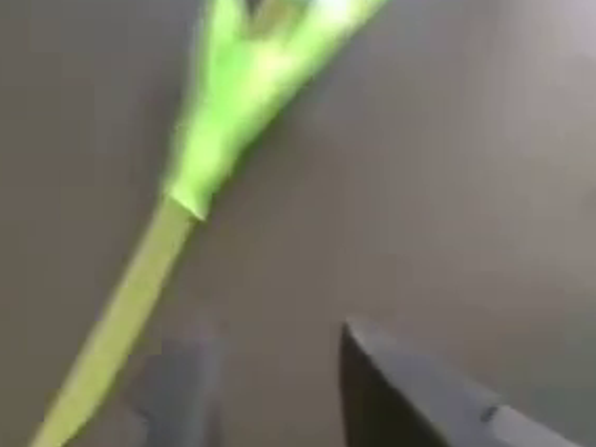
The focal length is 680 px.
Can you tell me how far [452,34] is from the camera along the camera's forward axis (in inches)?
10.34

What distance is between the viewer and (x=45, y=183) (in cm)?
22.7

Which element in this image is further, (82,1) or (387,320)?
(82,1)

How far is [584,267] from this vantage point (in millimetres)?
233

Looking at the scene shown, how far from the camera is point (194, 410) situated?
7.3cm

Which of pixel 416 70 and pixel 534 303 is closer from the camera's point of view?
pixel 534 303

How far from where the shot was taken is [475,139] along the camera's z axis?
247mm

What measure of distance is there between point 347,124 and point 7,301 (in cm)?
13.0

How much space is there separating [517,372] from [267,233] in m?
0.090

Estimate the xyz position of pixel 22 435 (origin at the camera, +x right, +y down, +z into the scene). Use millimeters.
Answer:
(-83, 64, 197)

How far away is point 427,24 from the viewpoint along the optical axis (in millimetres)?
263

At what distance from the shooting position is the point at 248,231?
0.745ft

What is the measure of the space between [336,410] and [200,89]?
11.9 cm

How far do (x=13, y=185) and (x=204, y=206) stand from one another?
0.066m

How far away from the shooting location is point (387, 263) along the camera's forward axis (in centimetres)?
22.7

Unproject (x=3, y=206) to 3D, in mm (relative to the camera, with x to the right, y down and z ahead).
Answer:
(-100, -6, 223)

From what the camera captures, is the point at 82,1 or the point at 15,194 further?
the point at 82,1

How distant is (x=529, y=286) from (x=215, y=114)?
119mm

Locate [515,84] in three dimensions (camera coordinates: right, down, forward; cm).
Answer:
(7.9, -5.1, 25.6)

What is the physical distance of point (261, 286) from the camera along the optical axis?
8.68 inches

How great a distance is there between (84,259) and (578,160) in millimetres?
173
